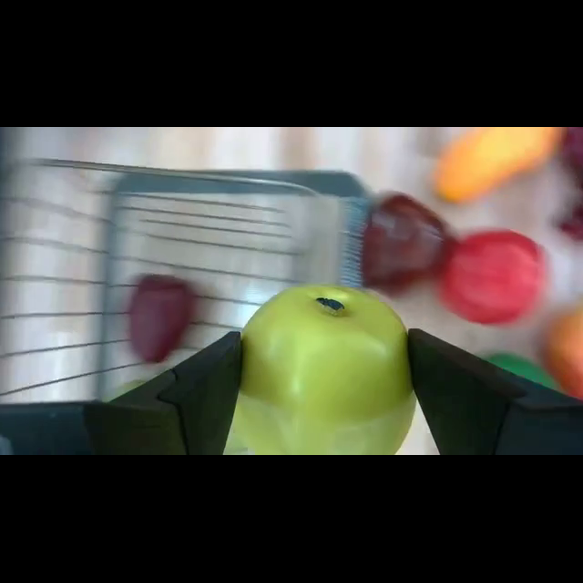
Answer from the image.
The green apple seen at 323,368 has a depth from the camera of 3.5in.
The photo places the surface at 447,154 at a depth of 11.4in.
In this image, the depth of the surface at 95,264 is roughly 13.0in.
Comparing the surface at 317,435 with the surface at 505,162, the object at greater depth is the surface at 505,162.
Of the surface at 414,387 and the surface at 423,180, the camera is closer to the surface at 414,387.
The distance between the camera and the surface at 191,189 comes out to 12.6in.
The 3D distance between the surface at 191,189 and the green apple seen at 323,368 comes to 11.6in.
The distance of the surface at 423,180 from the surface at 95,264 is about 14.3in.
